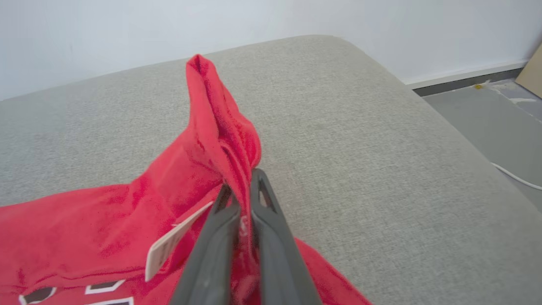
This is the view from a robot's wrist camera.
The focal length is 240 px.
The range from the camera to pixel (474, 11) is 61.9 cm.
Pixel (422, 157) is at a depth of 21.1 cm.
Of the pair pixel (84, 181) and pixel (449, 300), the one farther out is pixel (84, 181).
